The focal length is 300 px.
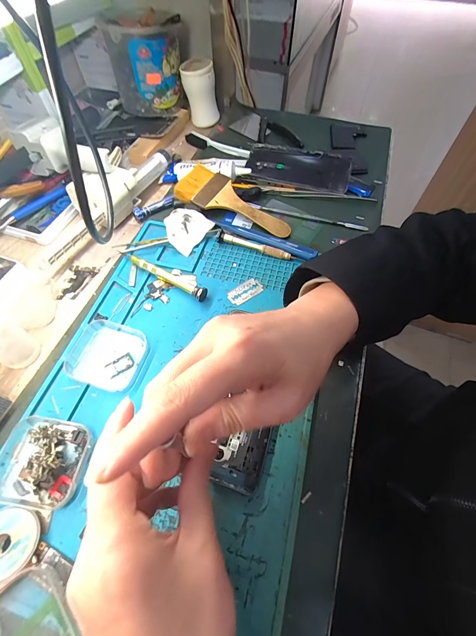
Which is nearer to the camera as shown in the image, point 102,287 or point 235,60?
point 102,287

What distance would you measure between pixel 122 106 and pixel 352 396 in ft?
1.920

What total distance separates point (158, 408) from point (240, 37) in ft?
1.815

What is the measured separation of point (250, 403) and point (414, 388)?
454mm

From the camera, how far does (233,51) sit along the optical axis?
1.525 feet

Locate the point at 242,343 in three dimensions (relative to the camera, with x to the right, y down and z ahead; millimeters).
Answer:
(2, 13, 150)

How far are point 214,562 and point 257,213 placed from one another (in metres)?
0.355

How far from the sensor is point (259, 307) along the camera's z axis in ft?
1.058

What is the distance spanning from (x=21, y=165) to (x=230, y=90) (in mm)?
378

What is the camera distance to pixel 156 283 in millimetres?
341

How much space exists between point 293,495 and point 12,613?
0.675 feet

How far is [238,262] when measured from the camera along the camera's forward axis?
0.360 metres

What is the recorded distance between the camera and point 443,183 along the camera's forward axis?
101.2 cm

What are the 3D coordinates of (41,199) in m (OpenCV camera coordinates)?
(-0.275, -0.165, 0.412)

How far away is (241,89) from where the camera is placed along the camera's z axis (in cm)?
53.4

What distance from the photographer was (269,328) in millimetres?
166

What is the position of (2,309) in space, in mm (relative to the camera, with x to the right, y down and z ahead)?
(-259, -9, 325)

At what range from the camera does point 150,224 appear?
15.51 inches

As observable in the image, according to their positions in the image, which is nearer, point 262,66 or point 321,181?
point 321,181

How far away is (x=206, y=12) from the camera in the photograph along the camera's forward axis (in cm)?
47.6

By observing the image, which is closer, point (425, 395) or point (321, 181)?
point (321, 181)

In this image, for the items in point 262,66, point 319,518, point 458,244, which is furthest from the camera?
point 262,66

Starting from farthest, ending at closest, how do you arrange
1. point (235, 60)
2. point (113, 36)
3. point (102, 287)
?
point (235, 60)
point (113, 36)
point (102, 287)
